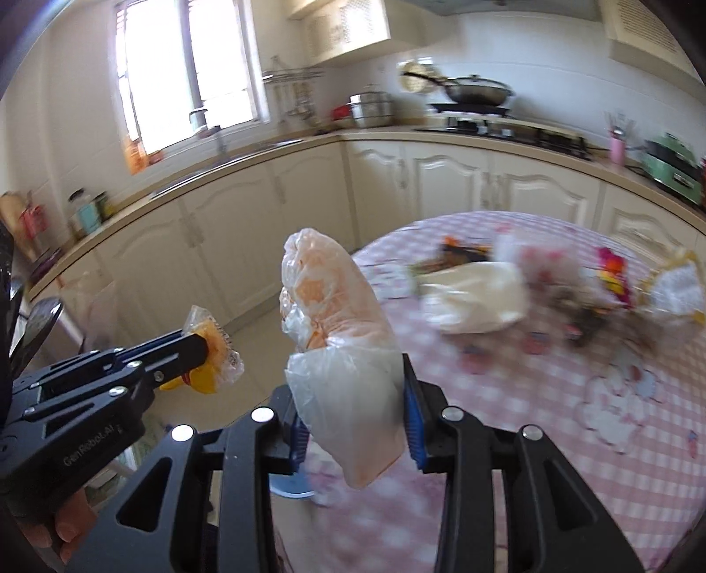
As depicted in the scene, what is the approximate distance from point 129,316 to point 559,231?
1.461m

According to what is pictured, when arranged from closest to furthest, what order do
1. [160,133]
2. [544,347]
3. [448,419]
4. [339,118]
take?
[448,419] < [544,347] < [160,133] < [339,118]

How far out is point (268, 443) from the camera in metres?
0.071

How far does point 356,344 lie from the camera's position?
107mm

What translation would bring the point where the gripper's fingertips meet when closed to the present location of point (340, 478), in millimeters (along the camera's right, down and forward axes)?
(-11, 84, 20)

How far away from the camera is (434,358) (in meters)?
0.217

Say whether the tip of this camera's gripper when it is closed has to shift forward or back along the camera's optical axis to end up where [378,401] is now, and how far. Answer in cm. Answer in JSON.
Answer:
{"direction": "back", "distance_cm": 3.8}

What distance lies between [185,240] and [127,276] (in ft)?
1.018

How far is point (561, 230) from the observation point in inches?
14.06

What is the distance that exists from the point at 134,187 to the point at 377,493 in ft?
5.786

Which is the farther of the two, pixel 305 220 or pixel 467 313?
pixel 305 220

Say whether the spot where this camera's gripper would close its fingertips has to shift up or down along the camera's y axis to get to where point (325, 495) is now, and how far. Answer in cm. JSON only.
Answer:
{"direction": "down", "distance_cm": 9.3}

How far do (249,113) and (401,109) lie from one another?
1.034m

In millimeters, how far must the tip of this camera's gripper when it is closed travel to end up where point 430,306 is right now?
136

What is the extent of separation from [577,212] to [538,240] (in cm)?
69.2

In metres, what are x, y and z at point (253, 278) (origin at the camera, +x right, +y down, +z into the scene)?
(-0.507, -0.082, 1.290)

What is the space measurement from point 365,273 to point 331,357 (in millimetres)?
236

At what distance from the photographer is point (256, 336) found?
1.291 m

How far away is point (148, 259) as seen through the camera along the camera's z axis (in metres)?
0.879

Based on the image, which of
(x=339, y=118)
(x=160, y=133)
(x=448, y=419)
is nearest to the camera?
(x=448, y=419)

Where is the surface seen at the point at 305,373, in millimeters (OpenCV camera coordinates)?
(-17, 27, 89)

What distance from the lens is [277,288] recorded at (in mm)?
1411

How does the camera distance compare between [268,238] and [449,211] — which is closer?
[449,211]

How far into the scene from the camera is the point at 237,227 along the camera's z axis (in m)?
1.118

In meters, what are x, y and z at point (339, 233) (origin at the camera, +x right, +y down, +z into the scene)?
(-0.091, -0.358, 1.548)

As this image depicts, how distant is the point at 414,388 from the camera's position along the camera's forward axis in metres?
0.097

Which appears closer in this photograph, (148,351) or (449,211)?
(148,351)
